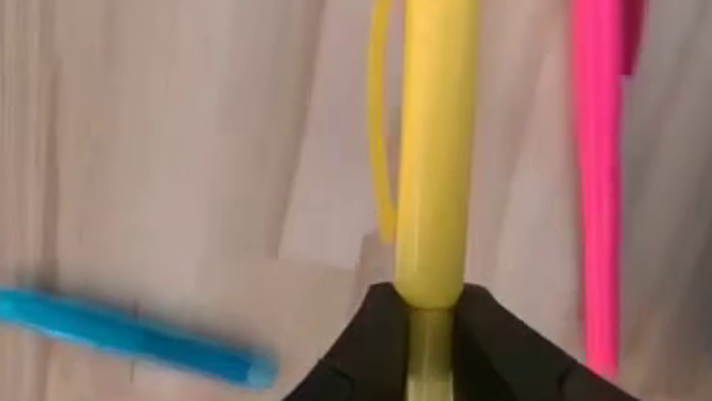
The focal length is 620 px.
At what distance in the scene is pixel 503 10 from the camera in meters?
0.156

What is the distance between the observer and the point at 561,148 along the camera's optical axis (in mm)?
164

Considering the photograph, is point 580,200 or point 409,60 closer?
point 409,60

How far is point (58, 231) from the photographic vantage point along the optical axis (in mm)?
183

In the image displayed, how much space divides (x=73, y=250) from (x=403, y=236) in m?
0.128

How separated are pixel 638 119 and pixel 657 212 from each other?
0.027 m

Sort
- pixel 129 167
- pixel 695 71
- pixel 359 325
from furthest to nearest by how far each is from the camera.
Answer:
pixel 129 167, pixel 695 71, pixel 359 325

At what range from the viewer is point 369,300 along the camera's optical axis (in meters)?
0.097

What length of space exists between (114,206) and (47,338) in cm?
5.1

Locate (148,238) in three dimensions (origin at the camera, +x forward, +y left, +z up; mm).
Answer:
(182, 60, -11)

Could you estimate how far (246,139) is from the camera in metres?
0.171

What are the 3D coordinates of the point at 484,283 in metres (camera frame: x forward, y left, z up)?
(0.178, -0.037, -0.024)

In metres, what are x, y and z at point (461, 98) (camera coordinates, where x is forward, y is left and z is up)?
(0.088, -0.015, 0.014)

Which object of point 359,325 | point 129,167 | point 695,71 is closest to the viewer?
point 359,325

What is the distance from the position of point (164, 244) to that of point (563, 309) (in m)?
0.117

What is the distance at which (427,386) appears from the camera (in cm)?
9.5

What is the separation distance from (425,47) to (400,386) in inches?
1.78

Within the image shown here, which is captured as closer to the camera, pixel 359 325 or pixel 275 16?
pixel 359 325

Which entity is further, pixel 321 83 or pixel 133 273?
pixel 133 273

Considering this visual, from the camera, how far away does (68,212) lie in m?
0.181

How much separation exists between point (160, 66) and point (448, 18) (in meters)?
0.106

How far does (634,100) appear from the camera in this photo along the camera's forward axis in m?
0.159

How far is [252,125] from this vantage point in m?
0.170
